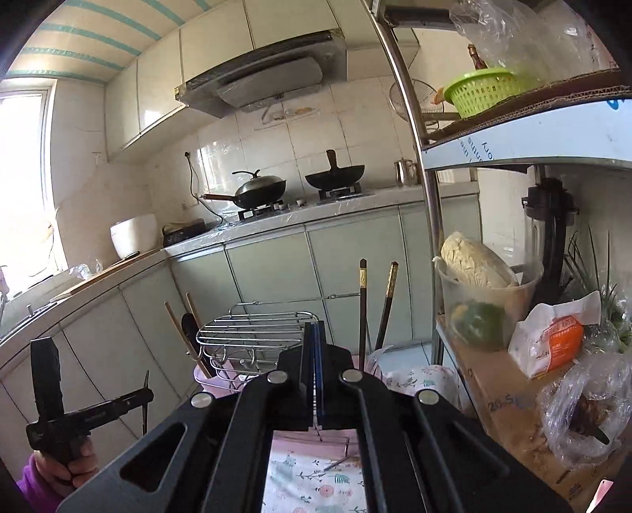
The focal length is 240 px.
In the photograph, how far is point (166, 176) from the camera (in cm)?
152.8

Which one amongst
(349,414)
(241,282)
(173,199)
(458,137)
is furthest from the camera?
(173,199)

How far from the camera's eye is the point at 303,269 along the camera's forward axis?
104.5cm

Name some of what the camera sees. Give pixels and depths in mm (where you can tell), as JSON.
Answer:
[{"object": "cloth", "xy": [336, 462], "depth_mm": 278}, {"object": "rack", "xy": [253, 336]}, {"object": "green basket", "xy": [482, 91]}]

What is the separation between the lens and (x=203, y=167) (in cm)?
148.2

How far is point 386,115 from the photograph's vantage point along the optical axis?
1239 millimetres

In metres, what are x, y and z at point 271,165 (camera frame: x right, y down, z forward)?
(-0.280, -0.661, 1.438)

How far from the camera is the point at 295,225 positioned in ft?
3.239

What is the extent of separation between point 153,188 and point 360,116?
164.4cm

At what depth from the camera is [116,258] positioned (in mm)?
1180

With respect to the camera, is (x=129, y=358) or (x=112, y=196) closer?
(x=129, y=358)

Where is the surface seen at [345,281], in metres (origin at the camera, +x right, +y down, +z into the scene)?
(0.129, 0.056, 1.038)

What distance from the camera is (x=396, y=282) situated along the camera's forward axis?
3.317ft

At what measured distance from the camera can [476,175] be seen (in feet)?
2.612

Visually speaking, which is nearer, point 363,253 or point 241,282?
point 363,253

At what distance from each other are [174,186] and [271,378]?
192.2 centimetres

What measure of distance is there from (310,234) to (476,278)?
0.696m

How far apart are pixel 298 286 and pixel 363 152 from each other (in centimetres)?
91.2
